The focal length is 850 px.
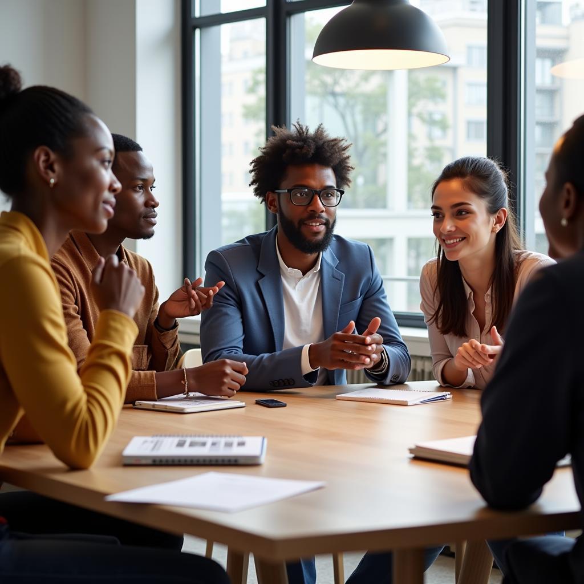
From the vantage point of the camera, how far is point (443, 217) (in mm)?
2814

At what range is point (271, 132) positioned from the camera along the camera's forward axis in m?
4.86

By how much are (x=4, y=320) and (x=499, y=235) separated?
6.01 feet

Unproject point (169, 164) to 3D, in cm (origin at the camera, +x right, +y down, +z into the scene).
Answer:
(-76, -79, 529)

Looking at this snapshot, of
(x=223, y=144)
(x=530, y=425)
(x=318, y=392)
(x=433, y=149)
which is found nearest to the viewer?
(x=530, y=425)

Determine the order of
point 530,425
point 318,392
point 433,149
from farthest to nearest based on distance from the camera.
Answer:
point 433,149 > point 318,392 > point 530,425

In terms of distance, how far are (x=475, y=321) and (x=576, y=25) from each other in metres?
1.71

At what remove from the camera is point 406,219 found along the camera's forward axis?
470 cm

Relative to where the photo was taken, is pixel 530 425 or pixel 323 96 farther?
pixel 323 96

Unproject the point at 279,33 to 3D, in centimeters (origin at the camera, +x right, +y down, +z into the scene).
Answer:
(-7, -147, 486)

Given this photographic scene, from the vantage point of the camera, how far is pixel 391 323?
9.30 ft

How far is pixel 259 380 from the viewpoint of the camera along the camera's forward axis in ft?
8.34

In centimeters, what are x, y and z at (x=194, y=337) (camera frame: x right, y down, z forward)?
(-56, 26, 491)

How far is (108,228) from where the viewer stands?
2463mm

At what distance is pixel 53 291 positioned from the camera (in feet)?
4.87

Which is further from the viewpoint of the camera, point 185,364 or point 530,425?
point 185,364

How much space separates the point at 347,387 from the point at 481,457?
142 centimetres

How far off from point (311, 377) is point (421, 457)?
996 millimetres

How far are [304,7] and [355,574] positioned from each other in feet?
10.9

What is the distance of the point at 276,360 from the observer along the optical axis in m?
2.53

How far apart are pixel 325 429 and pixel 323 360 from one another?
0.59 m

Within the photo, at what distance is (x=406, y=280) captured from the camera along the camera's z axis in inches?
181

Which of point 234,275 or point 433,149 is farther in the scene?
point 433,149
